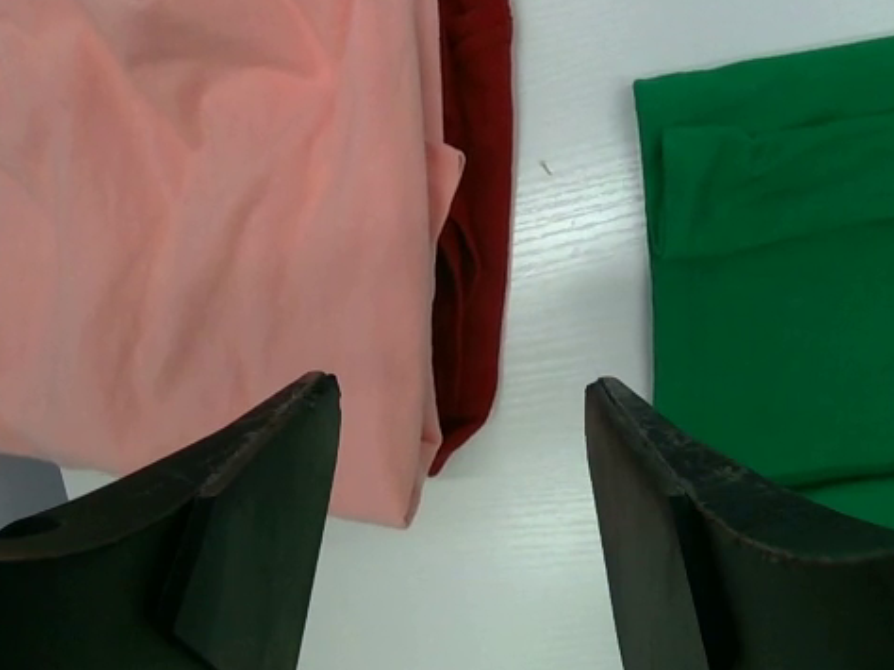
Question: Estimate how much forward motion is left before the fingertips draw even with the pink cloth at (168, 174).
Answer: Around 0.145 m.

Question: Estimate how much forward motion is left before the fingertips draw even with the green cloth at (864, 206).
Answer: Around 0.114 m.

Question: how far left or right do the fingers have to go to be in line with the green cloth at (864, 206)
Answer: Right by 0.144 m.

